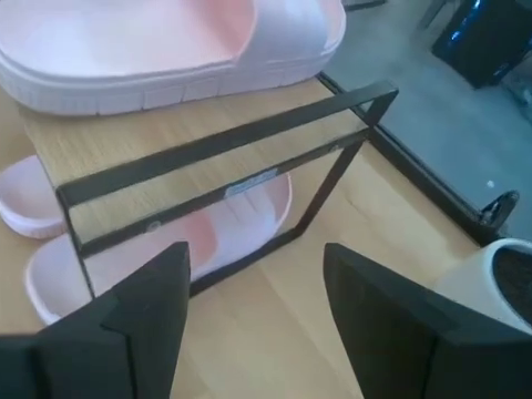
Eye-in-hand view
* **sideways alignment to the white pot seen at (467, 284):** 19.1 centimeters to the right.
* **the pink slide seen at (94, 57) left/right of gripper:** Left.
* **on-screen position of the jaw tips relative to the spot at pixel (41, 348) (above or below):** Above.
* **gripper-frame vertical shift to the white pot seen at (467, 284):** 11.9 centimeters down.
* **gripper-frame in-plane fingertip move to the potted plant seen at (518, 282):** 22.8 centimeters to the right, 11.3 centimeters down.
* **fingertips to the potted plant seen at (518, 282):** 30.0 centimeters.
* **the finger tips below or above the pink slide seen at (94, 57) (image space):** Below.
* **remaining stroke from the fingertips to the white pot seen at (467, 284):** 16.5 centimeters.
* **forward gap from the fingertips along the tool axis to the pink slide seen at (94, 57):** 10.8 centimeters.
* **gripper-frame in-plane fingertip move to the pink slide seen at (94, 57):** 8.2 centimeters to the left, 6.0 centimeters up.
